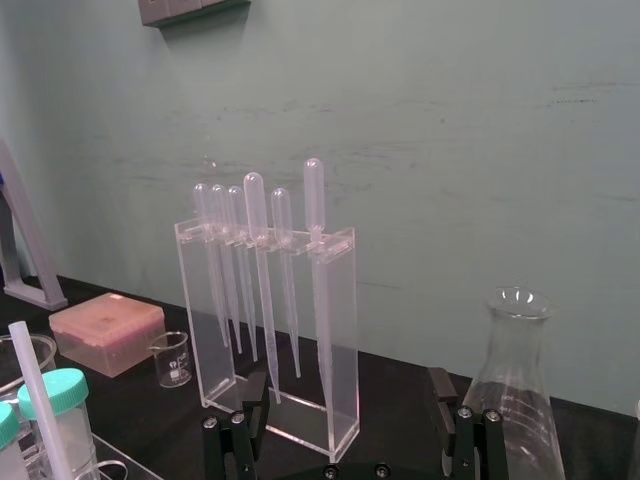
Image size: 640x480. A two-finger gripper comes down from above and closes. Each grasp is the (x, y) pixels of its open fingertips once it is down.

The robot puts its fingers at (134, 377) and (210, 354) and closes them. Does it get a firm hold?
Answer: Yes

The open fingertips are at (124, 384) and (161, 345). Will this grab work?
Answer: No

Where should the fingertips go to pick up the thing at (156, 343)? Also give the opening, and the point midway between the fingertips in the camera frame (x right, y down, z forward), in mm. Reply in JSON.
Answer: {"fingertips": [[144, 371], [201, 354]], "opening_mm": 61, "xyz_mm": [-169, 131, 440]}

